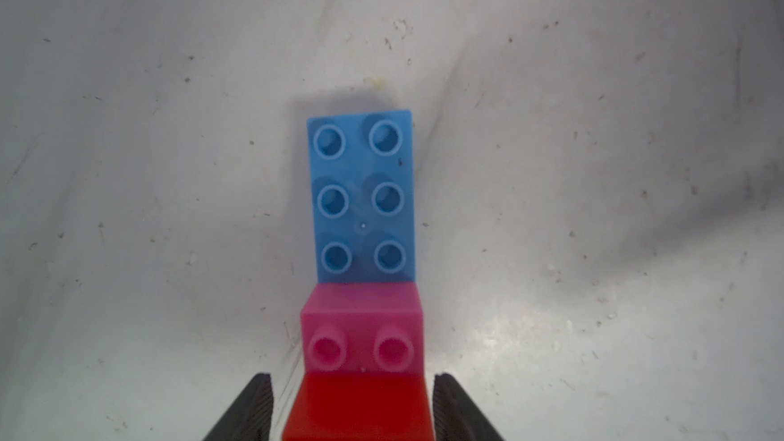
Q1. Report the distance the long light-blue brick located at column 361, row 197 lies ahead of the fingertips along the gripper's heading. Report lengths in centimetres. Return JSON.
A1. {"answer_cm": 2.2}

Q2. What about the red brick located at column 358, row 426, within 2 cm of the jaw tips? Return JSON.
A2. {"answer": false}

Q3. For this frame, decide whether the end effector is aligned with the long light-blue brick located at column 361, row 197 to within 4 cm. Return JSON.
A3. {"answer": false}

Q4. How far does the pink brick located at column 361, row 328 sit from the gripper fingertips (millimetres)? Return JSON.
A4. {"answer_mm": 31}

